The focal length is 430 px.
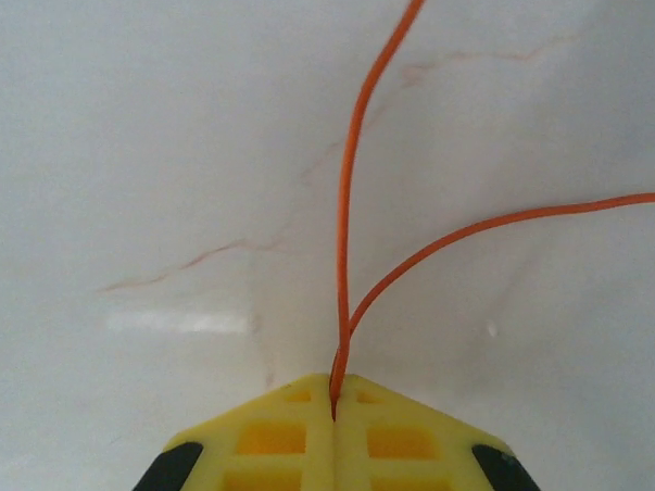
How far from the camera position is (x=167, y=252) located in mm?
96

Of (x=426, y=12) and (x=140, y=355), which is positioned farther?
(x=140, y=355)

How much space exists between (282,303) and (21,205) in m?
0.062

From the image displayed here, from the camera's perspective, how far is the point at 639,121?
8.0 centimetres

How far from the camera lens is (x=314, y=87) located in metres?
0.083

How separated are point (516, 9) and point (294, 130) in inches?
1.82

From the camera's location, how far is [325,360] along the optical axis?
0.101m

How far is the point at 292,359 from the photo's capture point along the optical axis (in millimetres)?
101

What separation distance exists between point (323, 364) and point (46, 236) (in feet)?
0.230

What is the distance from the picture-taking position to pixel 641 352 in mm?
94

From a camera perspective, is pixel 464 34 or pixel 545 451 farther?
pixel 545 451

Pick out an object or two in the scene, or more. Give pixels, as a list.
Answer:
- orange cable (344, 201)

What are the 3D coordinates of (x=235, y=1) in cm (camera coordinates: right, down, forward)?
(-1.7, -4.6, 7.9)

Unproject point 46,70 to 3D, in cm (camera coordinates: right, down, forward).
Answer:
(-5.7, -3.5, 8.6)

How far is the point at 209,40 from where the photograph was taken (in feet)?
0.268

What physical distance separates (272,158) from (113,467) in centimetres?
9.6

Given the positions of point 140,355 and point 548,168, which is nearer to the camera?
point 548,168

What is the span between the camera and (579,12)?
0.076 m
